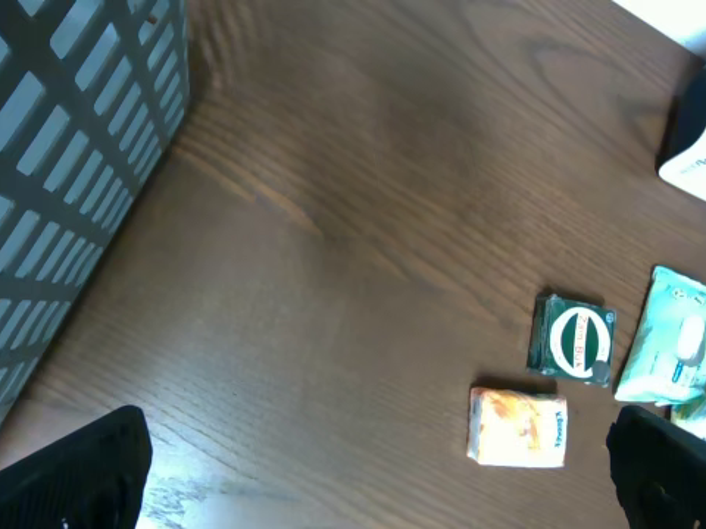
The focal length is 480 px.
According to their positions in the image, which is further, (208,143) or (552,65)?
(552,65)

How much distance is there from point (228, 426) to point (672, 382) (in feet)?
1.145

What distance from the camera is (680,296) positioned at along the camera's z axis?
1.292ft

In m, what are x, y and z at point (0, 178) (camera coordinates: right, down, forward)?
(-0.126, -0.031, 0.176)

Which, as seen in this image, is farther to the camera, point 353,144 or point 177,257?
point 353,144

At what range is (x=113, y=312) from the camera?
341 millimetres

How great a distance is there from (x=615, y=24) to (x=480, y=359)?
1.169 ft

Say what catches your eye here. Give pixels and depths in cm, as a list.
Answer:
- basket wall [21,193]: 19.3 cm
- orange packet [519,428]: 34.8 cm

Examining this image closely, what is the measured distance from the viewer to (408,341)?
374mm

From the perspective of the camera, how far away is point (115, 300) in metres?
0.342

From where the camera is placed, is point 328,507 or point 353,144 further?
point 353,144

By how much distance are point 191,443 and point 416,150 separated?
0.282 m

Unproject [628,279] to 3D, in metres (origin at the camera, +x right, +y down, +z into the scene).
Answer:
(0.248, 0.014, 0.416)

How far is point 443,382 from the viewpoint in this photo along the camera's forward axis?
374 millimetres

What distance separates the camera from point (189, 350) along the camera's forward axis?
34.6cm

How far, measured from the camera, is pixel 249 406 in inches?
13.69

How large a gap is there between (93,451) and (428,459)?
0.322m

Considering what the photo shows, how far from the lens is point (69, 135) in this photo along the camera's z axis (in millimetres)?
208
